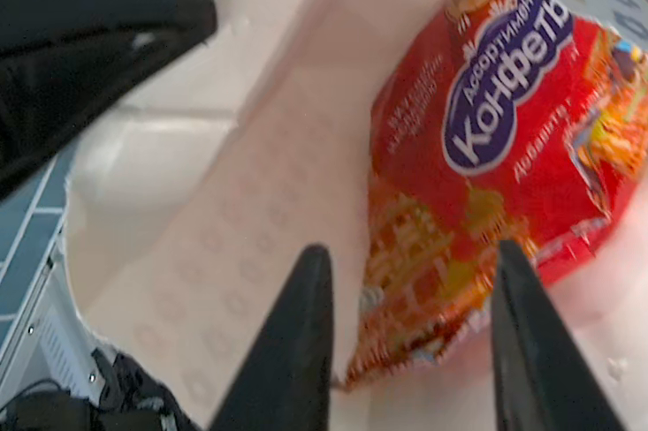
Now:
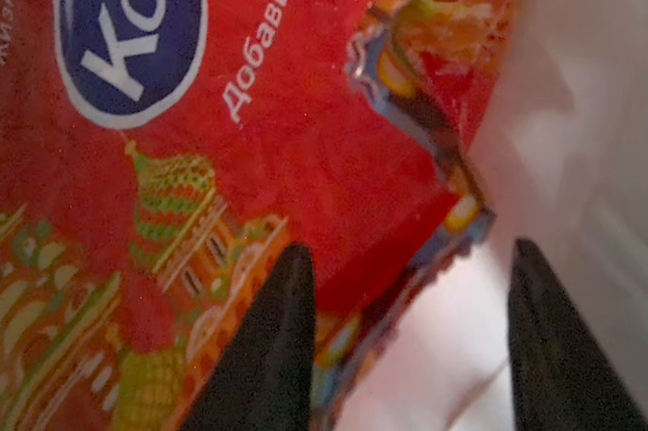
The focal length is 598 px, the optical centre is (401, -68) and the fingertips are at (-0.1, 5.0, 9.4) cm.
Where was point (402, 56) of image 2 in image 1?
[592, 156]
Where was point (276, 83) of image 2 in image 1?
[538, 165]
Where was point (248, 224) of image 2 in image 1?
[514, 220]
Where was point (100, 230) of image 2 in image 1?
[449, 212]
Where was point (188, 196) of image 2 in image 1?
[490, 206]
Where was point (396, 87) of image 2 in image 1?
[589, 170]
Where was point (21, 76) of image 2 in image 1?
[423, 142]
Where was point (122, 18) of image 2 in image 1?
[475, 124]
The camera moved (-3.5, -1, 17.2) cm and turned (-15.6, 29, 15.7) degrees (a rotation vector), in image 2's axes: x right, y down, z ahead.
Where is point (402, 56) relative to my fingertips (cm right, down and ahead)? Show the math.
In image 1: (592, 156)
Lens distortion: small, but non-square pixels can throw off triangulation
Estimated depth ≈ 9.5 cm
Right of the camera ≈ 0.0 cm
Down from the camera ≈ 1.8 cm
Offset = (right, down, depth) - fingertips = (0.0, 1.8, 9.5) - (-0.1, 5.0, 9.4) = (0.1, -3.2, 0.1) cm
Between the fingers? no
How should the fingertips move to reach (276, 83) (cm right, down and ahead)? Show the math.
In image 1: (538, 165)
Lens distortion: small, but non-square pixels can throw off triangulation
Estimated depth ≈ 12.0 cm
Right of the camera ≈ -2.5 cm
Down from the camera ≈ 2.8 cm
Offset = (right, down, depth) - fingertips = (-2.5, 2.8, 12.0) - (-0.1, 5.0, 9.4) = (-2.4, -2.2, 2.6) cm
Between the fingers? no
